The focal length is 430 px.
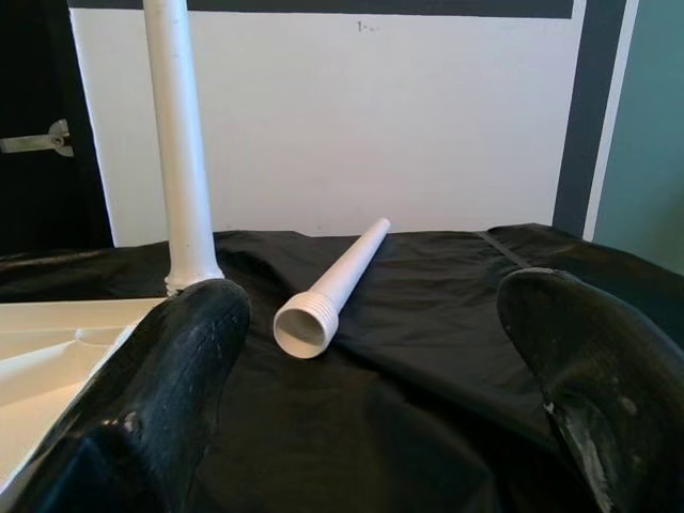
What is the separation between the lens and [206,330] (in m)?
0.076

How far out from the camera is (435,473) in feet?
0.715

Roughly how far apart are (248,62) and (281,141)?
12.2cm

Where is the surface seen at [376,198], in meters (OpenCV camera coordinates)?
(0.054, -0.085, 0.689)

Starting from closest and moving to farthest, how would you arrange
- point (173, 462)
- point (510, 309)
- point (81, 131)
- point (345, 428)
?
point (173, 462) < point (510, 309) < point (345, 428) < point (81, 131)

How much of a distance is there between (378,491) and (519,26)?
0.706 meters

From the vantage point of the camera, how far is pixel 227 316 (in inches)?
3.39

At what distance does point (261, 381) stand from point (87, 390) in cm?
26.7

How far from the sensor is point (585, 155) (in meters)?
0.729

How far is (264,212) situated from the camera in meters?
0.674

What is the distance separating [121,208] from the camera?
0.660 metres

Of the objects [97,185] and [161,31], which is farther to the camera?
[97,185]

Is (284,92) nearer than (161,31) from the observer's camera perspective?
No

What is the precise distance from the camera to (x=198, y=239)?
379 millimetres

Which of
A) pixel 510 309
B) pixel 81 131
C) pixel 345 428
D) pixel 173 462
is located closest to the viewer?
pixel 173 462

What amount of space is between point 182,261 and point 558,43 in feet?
2.188

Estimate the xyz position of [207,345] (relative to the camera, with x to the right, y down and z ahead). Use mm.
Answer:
(-24, 17, 75)

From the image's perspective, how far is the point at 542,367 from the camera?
85 mm

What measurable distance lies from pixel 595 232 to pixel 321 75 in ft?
1.833

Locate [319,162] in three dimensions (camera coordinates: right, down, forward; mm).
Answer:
(-38, -138, 672)

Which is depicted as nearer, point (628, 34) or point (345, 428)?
point (345, 428)

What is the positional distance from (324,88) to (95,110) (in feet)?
1.118

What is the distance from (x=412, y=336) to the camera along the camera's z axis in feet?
1.244
